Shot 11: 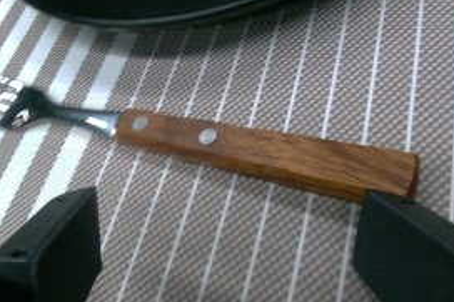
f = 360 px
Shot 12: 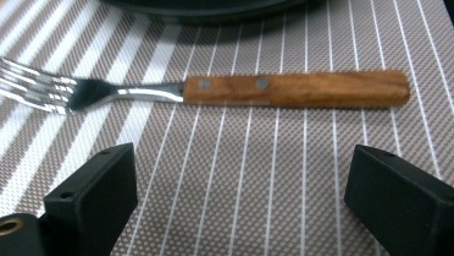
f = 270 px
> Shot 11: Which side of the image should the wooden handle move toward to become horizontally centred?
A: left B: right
A: left
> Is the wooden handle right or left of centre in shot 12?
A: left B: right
B: right
